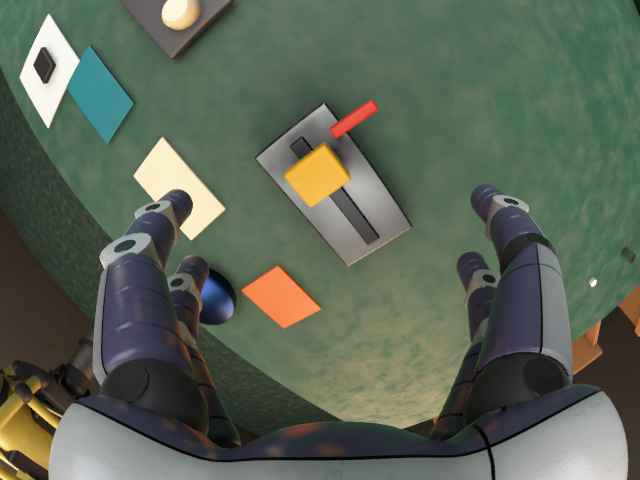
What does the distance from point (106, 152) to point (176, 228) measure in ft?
0.948

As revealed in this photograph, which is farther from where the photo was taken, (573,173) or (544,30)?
(573,173)

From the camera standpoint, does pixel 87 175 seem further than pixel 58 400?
No

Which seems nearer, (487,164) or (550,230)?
(487,164)

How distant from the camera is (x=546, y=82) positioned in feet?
0.758

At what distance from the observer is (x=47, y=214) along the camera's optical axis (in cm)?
120.0

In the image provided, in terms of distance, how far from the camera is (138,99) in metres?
0.270

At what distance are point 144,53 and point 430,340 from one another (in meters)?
0.632

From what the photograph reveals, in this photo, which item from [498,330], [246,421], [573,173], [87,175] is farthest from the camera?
[246,421]

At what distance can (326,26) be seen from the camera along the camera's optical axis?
23.3 cm

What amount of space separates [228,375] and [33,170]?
202.5 cm

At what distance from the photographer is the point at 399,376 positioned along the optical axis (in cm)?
50.9

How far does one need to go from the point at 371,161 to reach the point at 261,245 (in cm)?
18.1

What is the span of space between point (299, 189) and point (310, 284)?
0.172 metres

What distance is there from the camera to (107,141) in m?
0.291

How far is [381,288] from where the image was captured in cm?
39.5

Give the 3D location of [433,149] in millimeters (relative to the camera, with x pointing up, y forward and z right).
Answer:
(107, 294, 134)

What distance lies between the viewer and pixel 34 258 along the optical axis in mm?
1391

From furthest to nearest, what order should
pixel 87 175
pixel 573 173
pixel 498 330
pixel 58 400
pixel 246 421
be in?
pixel 246 421, pixel 58 400, pixel 87 175, pixel 573 173, pixel 498 330

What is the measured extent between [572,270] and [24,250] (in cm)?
307.9

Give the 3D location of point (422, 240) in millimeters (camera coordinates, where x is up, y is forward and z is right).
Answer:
(-1, 354, 138)

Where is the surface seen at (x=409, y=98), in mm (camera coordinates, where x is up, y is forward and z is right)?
(158, 268, 100)

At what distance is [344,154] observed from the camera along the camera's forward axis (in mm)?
284
